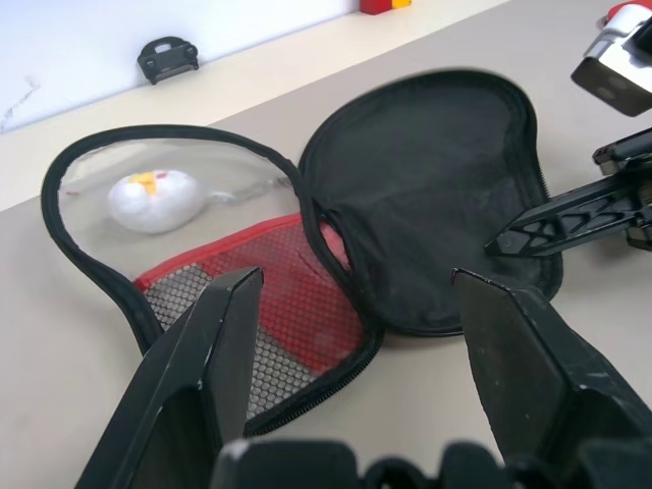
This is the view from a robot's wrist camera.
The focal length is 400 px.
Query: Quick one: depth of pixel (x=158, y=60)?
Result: 607 mm
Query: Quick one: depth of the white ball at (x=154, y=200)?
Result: 282 mm
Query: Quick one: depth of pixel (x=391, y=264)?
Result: 236 mm
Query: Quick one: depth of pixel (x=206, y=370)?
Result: 62 mm
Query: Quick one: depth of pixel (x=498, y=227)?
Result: 249 mm
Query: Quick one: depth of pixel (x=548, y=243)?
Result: 217 mm
